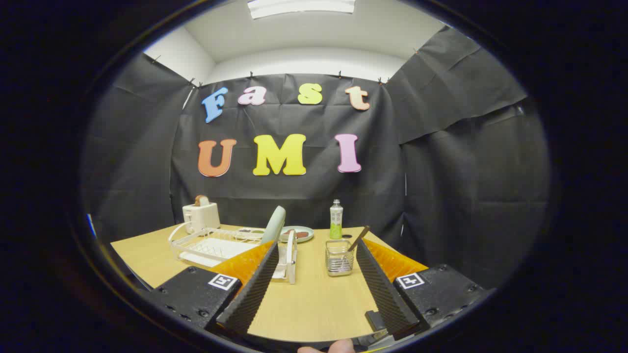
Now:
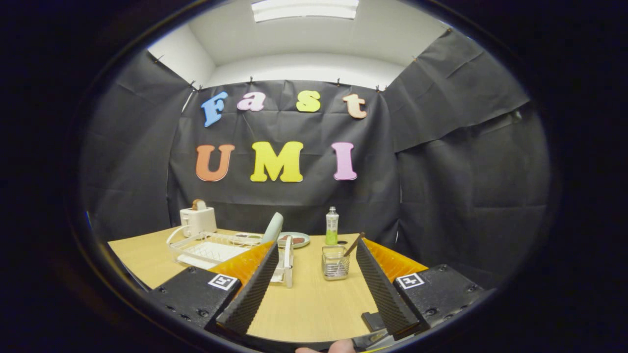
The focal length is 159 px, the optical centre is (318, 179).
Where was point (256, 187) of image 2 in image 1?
[259, 181]
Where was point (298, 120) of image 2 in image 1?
[300, 113]
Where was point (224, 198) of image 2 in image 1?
[227, 193]
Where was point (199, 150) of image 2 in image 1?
[201, 146]
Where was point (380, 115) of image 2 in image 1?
[383, 107]
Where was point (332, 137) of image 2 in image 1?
[335, 128]
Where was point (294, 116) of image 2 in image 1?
[296, 109]
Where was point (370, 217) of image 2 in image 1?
[375, 210]
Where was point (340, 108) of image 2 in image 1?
[343, 100]
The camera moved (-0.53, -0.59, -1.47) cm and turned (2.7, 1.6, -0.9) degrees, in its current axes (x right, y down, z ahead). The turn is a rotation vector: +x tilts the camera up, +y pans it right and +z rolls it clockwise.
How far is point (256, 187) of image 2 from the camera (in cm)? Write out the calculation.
Same point in image 1: (259, 181)
Lens distortion: small
Corrected for the turn = (259, 181) rotated by (-2.7, -1.6, 0.9) degrees = (254, 188)
Parallax in x = 254 - 256 = -2 px, too small to triangulate
Estimated depth ≈ 99.4 cm
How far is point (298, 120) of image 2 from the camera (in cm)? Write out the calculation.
Same point in image 1: (300, 113)
Lens distortion: too large to triangulate
Estimated depth ≈ 109.3 cm
